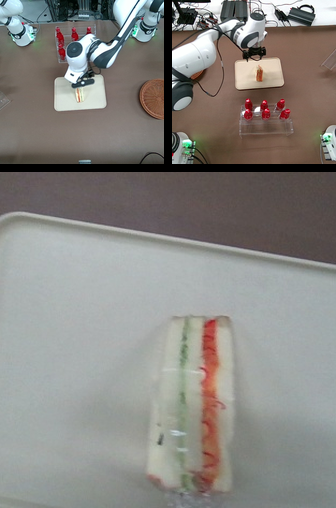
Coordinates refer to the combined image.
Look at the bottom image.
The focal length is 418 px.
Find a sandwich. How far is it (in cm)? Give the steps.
Location: (190, 414)
Endpoints: (150, 406), (233, 409)
Size in the image = √((233 - 150)² + (409 - 406)²) = 83 px
Real size ≈ 6.3 cm
Distance = focal length × real size / size in the image = 418 × 6.3 / 83 = 31.7 cm
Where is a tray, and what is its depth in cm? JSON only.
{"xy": [57, 304], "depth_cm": 34.7}
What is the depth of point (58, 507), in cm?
37.8
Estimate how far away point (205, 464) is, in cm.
30.7
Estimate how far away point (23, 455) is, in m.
0.372
